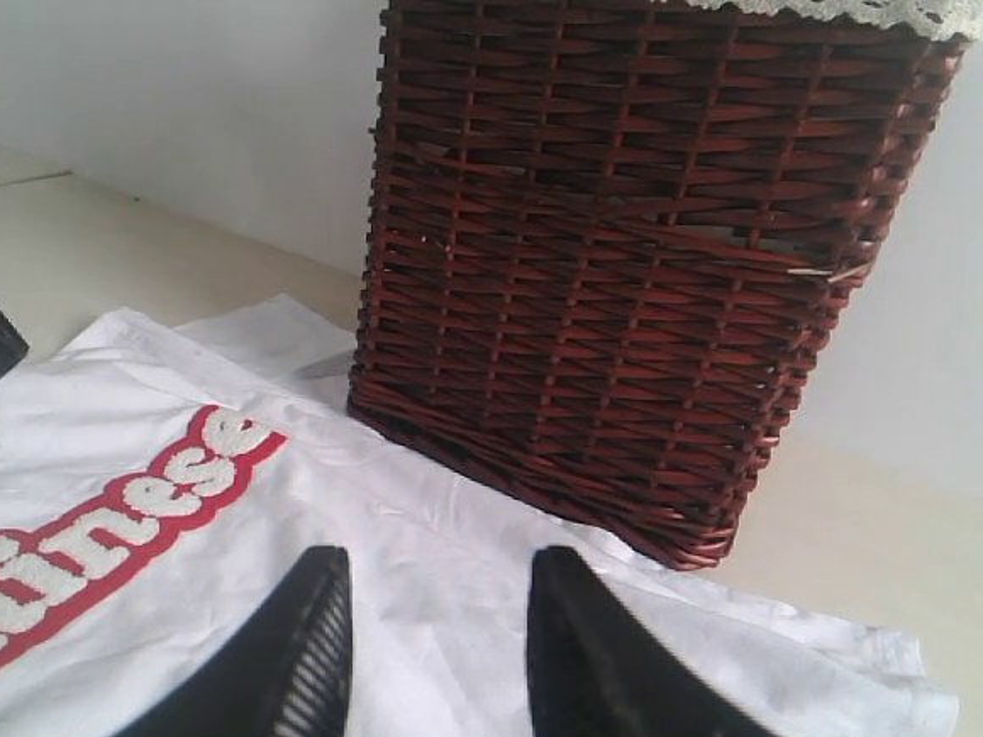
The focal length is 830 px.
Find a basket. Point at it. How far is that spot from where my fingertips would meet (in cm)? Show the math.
Where the fingertips would meet: at (433, 594), depth ≈ 12.0 cm
Basket: at (634, 195), depth ≈ 43.3 cm
Ahead = object depth − fingertip depth = 43.3 − 12.0 = 31.3 cm
Right of the fingertips ≈ 10.2 cm
Down from the fingertips ≈ -12.3 cm
Straight-line distance = √(ahead² + right² + down²) = √(31.3² + 10.2² + (-12.3)²) = 35.1 cm
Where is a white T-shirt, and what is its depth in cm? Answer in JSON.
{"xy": [99, 515], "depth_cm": 43.8}
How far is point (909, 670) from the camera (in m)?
0.457
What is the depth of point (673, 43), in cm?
39.4
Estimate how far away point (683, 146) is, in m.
0.411
